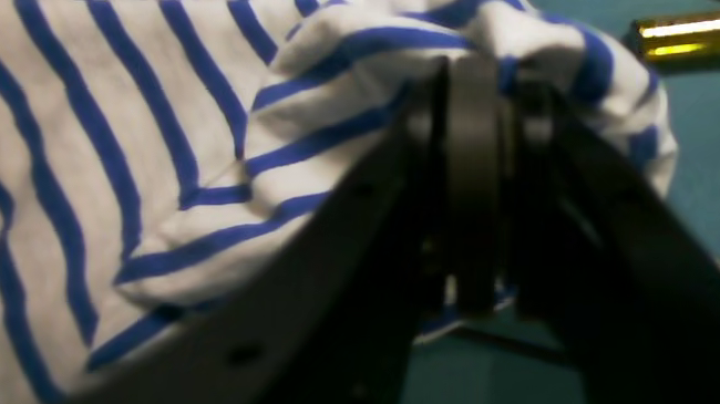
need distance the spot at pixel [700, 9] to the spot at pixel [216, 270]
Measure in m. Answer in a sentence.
Measured in 3D, the distance from the spot at pixel [700, 9] to the spot at pixel [216, 270] is 0.17 meters.
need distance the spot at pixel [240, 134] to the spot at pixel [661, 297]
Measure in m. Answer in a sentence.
Measured in 3D, the distance from the spot at pixel [240, 134] to the spot at pixel [661, 297] is 0.16 meters.
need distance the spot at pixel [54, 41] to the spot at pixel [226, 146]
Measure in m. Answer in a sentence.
Measured in 3D, the distance from the spot at pixel [54, 41] to the spot at pixel [226, 146] is 0.06 meters.
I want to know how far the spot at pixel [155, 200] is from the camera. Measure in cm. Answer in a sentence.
The camera sees the spot at pixel [155, 200] at a depth of 21 centimeters.
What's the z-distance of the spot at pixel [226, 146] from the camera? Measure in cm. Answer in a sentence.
Looking through the camera, the spot at pixel [226, 146] is about 20 centimeters away.
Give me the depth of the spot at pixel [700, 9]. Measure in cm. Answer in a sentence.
The camera sees the spot at pixel [700, 9] at a depth of 18 centimeters.
